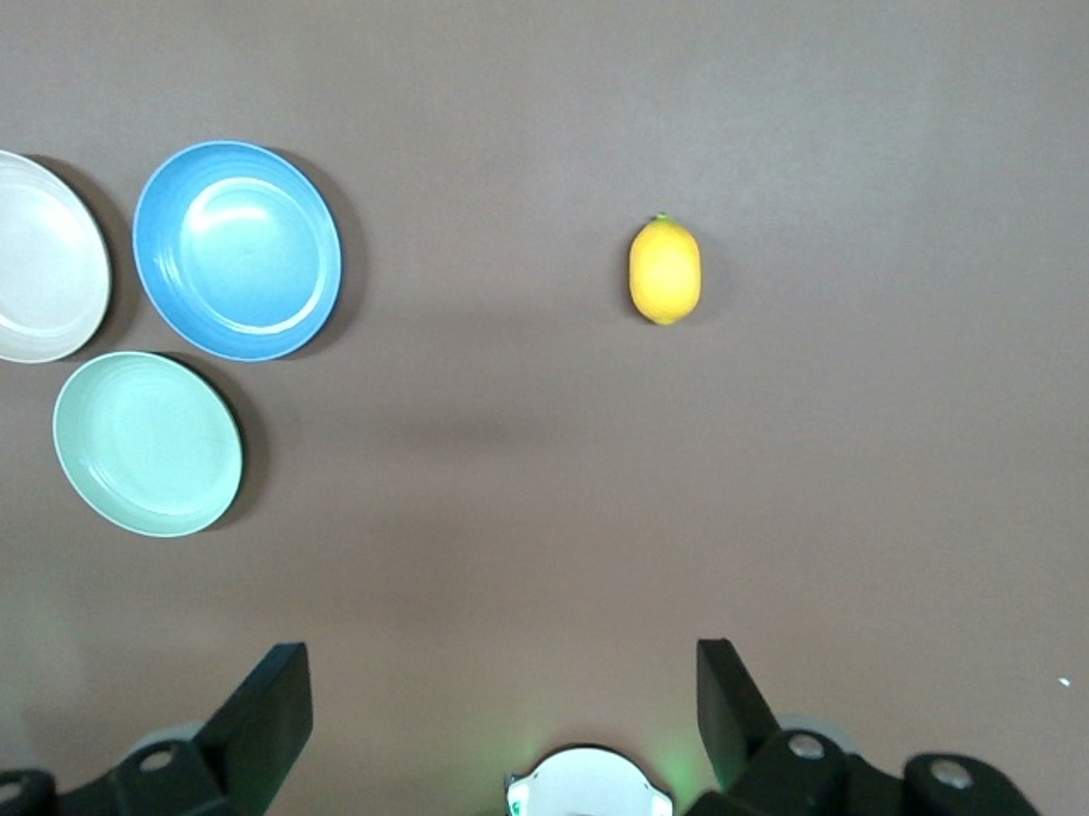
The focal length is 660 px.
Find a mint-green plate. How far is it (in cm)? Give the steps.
Position in the image: (145, 437)
Edges: (75, 371), (220, 515)
Size in pixels = √((220 − 75)² + (515 − 371)²) = 204 px
Actual size ≈ 19.8 cm
Distance from the camera = focal length × actual size ÷ size in pixels = 660 × 19.8 ÷ 204 = 64.1 cm
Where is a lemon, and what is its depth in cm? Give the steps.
Position in the image: (664, 264)
Edges: (665, 213), (665, 323)
Size in pixels = 323 − 213 = 110 px
Actual size ≈ 9.3 cm
Distance from the camera = focal length × actual size ÷ size in pixels = 660 × 9.3 ÷ 110 = 55.8 cm
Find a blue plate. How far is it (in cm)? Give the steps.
Position in the image: (235, 245)
Edges: (236, 141), (236, 359)
Size in pixels = 359 − 141 = 218 px
Actual size ≈ 19.6 cm
Distance from the camera = focal length × actual size ÷ size in pixels = 660 × 19.6 ÷ 218 = 59.3 cm
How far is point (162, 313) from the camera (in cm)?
61.7
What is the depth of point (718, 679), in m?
0.129
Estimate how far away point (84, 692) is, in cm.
77.1
